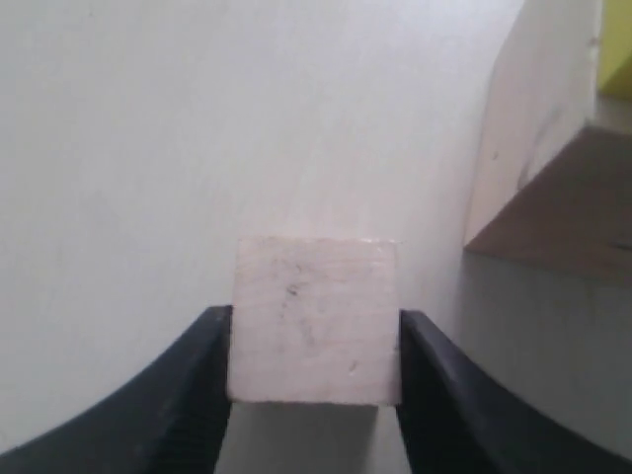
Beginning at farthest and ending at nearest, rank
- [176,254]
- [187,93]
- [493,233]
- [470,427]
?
[187,93] → [176,254] → [493,233] → [470,427]

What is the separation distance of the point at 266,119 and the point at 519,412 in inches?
5.31

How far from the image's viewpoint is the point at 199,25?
0.199 m

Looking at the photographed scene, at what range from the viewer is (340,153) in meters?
0.176

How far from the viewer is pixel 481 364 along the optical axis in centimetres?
15.0

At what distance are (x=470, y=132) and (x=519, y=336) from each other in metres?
0.072

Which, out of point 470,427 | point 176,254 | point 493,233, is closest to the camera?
point 470,427

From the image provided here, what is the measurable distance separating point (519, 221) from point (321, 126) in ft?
0.265

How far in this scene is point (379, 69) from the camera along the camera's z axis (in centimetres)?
18.8

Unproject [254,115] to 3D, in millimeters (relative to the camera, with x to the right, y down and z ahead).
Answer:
(-23, -38, 183)

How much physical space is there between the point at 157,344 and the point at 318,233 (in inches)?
2.47

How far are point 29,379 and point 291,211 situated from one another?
0.097 m

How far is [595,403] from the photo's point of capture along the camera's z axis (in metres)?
0.145

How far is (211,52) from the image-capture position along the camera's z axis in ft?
0.635

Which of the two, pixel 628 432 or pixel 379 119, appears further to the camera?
pixel 379 119

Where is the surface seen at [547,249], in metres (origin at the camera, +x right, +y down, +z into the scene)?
(0.067, 0.010, 0.142)

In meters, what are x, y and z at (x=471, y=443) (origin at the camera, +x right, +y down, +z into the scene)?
(0.022, 0.032, 0.070)

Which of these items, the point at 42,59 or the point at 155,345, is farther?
the point at 42,59

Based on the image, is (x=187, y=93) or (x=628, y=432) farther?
(x=187, y=93)

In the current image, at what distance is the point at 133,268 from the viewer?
16.4 cm

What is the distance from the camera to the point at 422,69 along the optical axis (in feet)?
0.615

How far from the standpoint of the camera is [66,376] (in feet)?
0.499

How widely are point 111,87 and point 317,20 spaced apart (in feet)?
0.280
